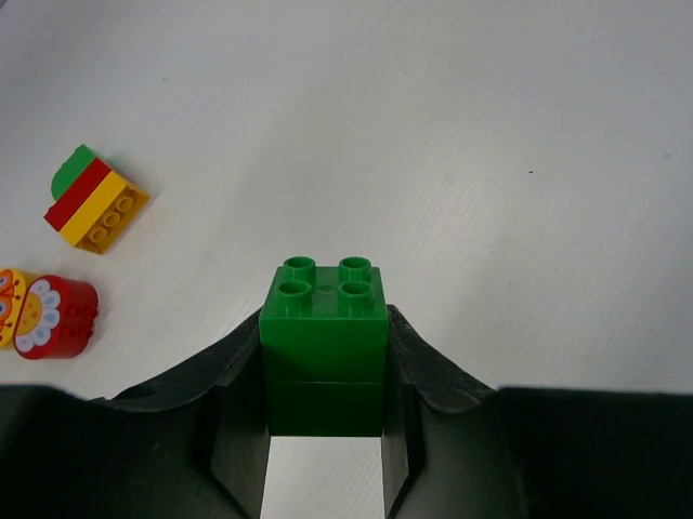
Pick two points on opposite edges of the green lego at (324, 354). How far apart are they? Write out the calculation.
Physical span ≈ 5.0 cm
Endpoints: (324, 267), (324, 435)
Apparent span = 435 − 267 = 168 px
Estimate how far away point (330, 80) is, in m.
0.343
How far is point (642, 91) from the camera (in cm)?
30.0
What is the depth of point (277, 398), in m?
0.115
